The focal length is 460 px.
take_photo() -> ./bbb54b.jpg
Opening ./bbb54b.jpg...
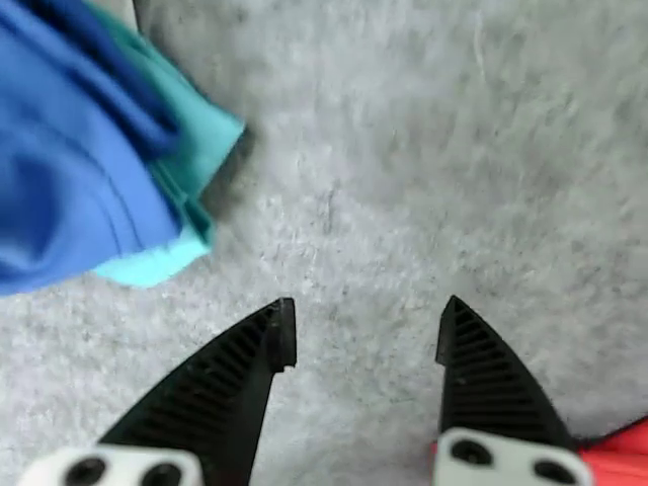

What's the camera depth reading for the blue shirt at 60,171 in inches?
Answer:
4.8 in
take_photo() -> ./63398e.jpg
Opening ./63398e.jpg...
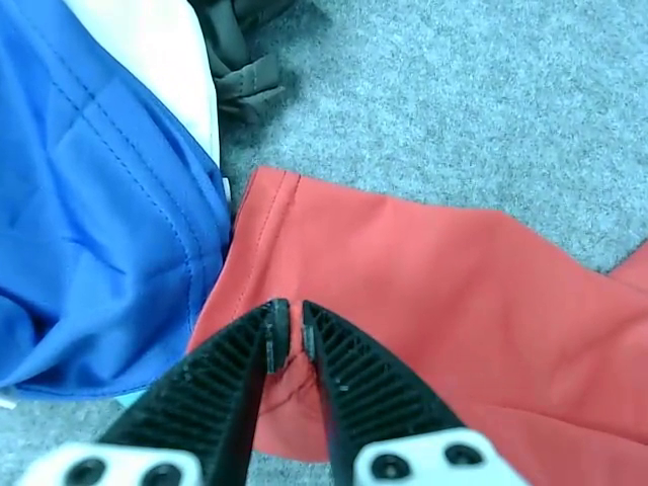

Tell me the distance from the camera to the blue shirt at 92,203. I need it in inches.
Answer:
5.9 in
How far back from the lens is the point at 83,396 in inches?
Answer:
6.5 in
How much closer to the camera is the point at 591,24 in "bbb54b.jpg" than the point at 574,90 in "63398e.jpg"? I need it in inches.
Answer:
4.0 in
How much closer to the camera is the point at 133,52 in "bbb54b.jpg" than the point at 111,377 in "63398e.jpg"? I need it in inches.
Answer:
1.6 in
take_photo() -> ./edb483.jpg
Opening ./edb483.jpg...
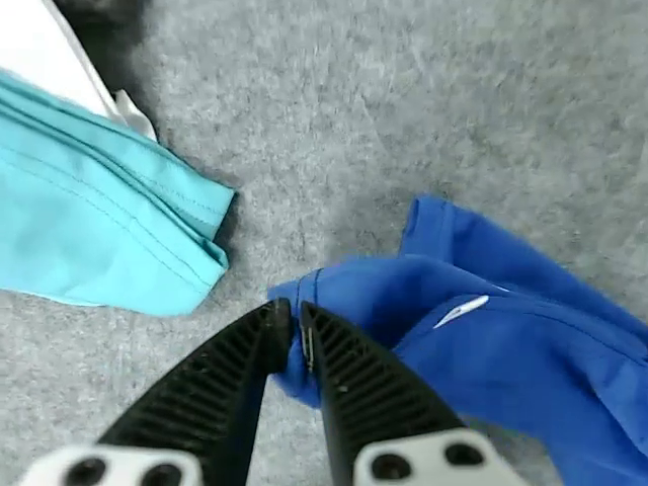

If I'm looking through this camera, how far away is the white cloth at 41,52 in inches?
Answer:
7.1 in
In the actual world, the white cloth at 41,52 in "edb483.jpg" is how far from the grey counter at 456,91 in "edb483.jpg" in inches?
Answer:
6.7 in
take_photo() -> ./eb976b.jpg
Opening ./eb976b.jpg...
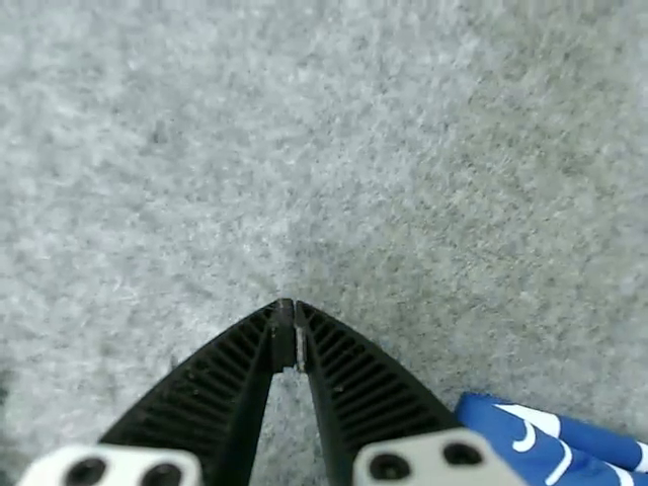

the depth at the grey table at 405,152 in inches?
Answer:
5.0 in
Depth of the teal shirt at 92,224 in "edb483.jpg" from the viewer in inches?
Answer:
7.8 in
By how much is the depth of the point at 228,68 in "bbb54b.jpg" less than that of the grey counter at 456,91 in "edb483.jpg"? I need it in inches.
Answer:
2.6 in
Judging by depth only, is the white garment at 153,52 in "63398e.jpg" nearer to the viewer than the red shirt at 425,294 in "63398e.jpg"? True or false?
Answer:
True
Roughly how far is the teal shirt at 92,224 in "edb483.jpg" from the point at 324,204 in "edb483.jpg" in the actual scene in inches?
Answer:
4.0 in
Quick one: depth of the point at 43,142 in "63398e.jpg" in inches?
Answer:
6.1 in
